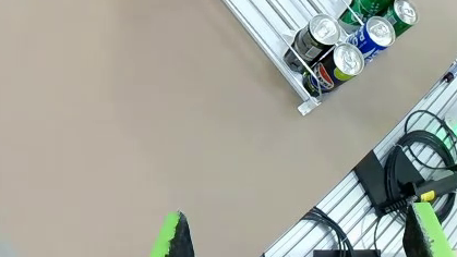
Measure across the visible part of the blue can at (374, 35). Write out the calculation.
Physical size ≈ 6.2 cm
Opposite edges: (359, 49), (389, 23)
Apparent size = √((389 − 359)² + (49 − 23)²) = 40 px
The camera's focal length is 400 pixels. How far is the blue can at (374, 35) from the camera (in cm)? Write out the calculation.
Distance = focal length × physical size ÷ apparent size = 400 × 6.2 ÷ 40 = 62.0 cm
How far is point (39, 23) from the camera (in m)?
0.55
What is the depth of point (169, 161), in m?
0.56
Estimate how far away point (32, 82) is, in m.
0.52
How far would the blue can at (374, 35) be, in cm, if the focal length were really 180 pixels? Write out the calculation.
Distance = focal length × physical size ÷ apparent size = 180 × 6.2 ÷ 40 = 27.9 cm
